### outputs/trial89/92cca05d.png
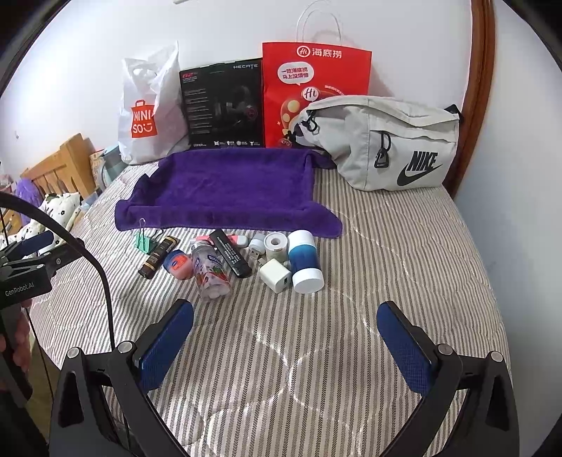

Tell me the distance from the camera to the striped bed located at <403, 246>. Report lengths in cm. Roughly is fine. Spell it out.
thirty centimetres
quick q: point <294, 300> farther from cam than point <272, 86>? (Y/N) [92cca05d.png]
N
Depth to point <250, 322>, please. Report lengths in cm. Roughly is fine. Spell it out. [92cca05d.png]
twenty-three centimetres
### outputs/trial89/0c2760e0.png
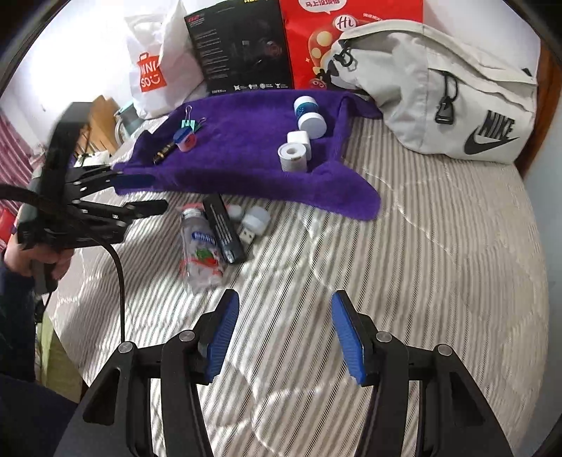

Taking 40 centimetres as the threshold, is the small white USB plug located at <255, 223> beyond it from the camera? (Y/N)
N
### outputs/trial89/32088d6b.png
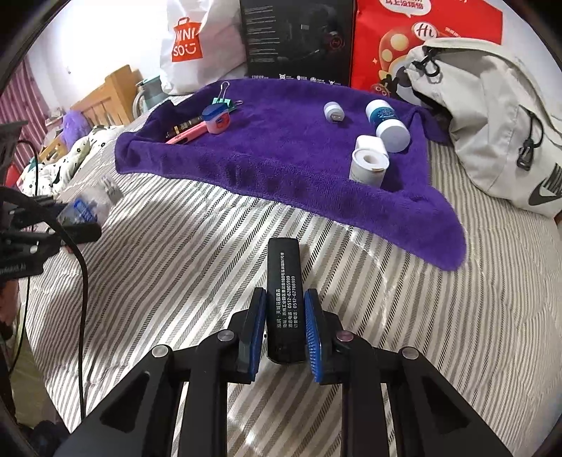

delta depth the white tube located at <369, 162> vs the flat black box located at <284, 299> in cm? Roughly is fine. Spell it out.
four centimetres
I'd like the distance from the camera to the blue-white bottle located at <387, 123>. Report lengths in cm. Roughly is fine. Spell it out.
eighteen centimetres
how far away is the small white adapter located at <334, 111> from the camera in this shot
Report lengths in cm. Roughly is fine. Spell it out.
twenty-two centimetres
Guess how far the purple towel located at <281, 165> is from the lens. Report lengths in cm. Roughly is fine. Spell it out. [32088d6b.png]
fourteen centimetres
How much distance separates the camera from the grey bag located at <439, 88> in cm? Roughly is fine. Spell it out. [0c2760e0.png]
fifteen centimetres
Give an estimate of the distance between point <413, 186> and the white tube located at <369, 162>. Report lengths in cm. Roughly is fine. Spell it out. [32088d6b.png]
four centimetres
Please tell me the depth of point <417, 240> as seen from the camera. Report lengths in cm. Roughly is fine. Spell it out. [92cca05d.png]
thirty-one centimetres
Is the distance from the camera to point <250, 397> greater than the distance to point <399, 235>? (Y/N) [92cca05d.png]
N
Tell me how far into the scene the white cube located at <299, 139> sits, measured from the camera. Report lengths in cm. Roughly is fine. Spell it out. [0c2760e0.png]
twenty-three centimetres
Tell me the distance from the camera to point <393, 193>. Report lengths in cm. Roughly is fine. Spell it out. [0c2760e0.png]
twenty-one centimetres
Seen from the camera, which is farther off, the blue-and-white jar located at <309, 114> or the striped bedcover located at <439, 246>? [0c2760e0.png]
the blue-and-white jar
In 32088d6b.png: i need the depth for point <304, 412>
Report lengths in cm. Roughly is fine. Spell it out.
nine centimetres
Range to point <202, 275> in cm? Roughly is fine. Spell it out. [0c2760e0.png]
seventeen centimetres
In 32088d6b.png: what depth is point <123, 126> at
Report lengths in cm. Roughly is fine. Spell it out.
seventy-three centimetres
